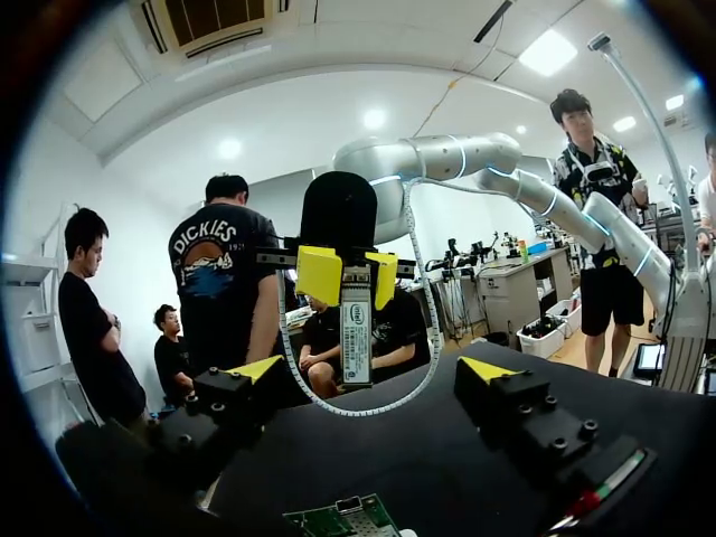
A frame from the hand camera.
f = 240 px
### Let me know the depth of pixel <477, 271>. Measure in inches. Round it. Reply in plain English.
The estimated depth of pixel <477, 271> from the camera is 80 in.

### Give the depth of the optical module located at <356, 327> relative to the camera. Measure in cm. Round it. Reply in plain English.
The estimated depth of the optical module located at <356, 327> from the camera is 10 cm.

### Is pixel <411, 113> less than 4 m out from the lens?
yes

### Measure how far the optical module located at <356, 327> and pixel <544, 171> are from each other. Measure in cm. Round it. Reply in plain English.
The real-world distance between the optical module located at <356, 327> and pixel <544, 171> is approximately 548 cm.

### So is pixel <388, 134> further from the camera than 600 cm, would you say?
no

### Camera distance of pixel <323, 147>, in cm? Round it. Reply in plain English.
Along the camera's viewing axis, pixel <323, 147> is 238 cm out.

